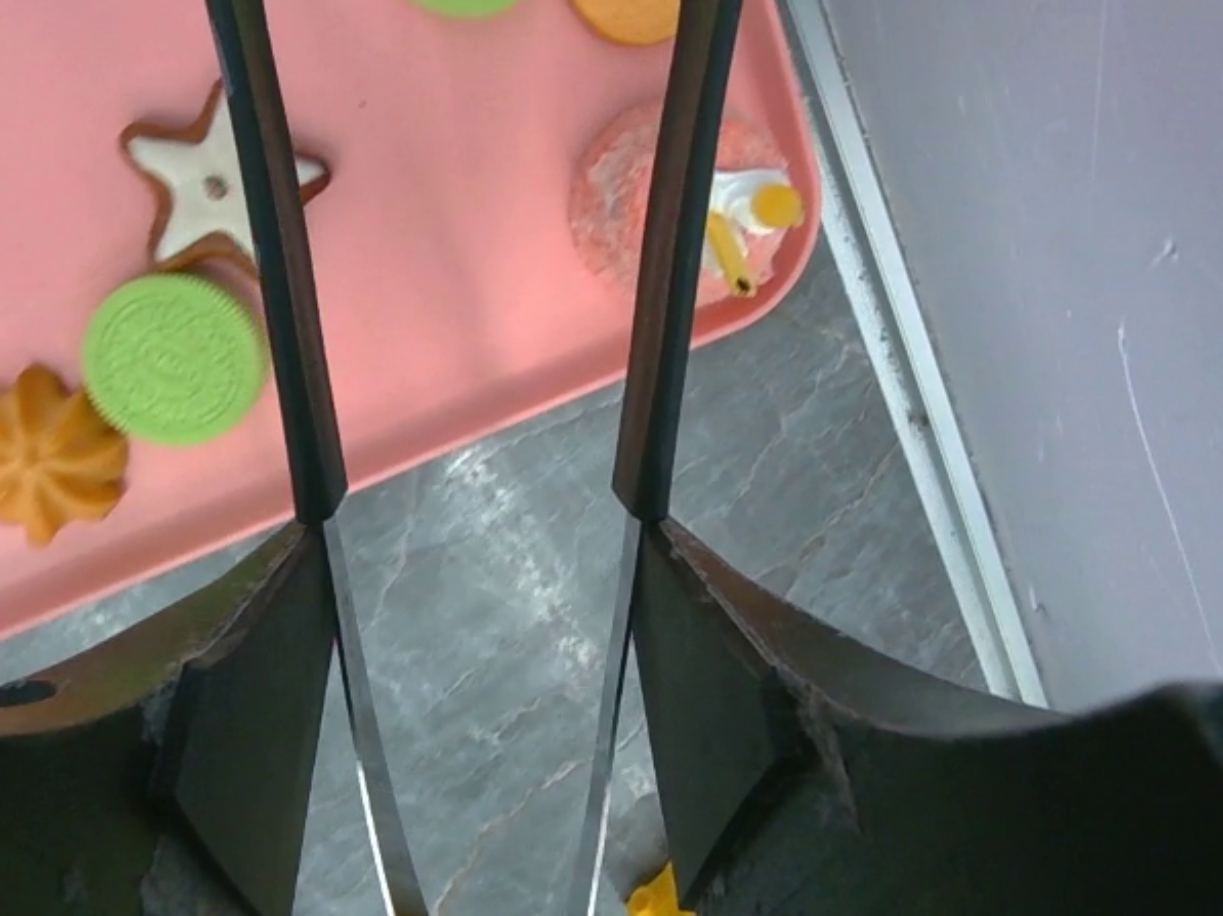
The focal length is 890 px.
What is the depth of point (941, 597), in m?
0.293
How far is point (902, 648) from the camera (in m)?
0.295
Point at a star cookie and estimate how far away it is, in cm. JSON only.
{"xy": [181, 156], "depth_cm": 21.0}
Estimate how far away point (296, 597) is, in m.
0.114
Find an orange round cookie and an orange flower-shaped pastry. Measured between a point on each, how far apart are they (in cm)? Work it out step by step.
Orange round cookie: at (634, 15), depth ≈ 22.3 cm
Orange flower-shaped pastry: at (41, 455), depth ≈ 21.9 cm
Difference across the image ≈ 18.5 cm
Depth difference = 22.3 − 21.9 = 0.4 cm
Straight-line distance = √(difference across the image² + depth difference²) = √(18.5² + 0.4²) = 18.5 cm
